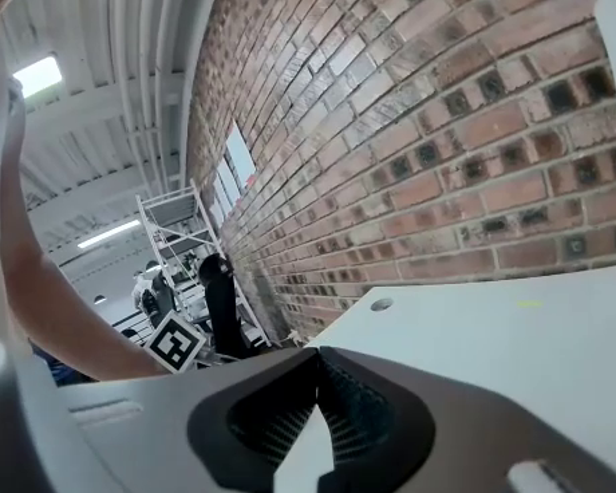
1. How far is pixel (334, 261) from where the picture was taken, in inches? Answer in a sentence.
The range from the camera to pixel (334, 261) is 28.4 in.
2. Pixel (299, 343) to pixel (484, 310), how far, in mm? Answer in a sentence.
The segment joining pixel (299, 343) and pixel (484, 310) has a length of 1277 mm.
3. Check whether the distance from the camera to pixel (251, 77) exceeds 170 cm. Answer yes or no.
no
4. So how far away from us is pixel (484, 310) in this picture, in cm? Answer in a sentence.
Measured from the camera, pixel (484, 310) is 27.1 cm away.
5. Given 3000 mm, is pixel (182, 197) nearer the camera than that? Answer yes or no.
yes
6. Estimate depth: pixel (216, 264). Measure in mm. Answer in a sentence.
The z-distance from the camera to pixel (216, 264) is 1213 mm.
